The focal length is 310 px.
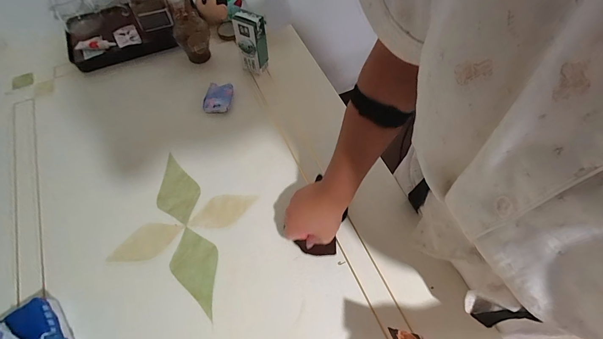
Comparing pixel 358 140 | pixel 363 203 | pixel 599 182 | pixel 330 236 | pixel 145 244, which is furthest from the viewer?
pixel 363 203

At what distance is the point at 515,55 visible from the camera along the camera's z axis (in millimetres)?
177

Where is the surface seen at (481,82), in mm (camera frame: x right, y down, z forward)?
(114, -55, 195)

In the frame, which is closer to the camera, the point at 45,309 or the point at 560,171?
the point at 560,171

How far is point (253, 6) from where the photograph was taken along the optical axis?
0.762m

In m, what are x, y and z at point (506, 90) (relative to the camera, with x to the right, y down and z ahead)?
(0.128, -0.049, 0.192)

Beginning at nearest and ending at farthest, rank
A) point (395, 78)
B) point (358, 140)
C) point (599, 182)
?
1. point (599, 182)
2. point (395, 78)
3. point (358, 140)

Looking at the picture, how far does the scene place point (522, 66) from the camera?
179 mm

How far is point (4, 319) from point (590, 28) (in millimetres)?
689

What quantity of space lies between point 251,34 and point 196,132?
0.765 ft

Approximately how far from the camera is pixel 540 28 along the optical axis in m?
0.165

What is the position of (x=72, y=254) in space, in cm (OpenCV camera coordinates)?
(-38.6, 14.3, 51.9)

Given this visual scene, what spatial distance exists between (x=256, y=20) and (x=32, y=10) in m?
0.680

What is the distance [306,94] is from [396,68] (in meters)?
0.385

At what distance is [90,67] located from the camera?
0.743 metres

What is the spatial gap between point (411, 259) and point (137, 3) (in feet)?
2.603

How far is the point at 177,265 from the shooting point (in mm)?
523

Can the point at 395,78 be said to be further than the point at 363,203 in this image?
No

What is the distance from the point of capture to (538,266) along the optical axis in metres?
0.227

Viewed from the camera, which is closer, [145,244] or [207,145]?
[145,244]

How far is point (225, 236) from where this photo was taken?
552mm

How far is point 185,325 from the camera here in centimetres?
47.8

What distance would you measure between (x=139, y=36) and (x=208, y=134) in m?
0.324
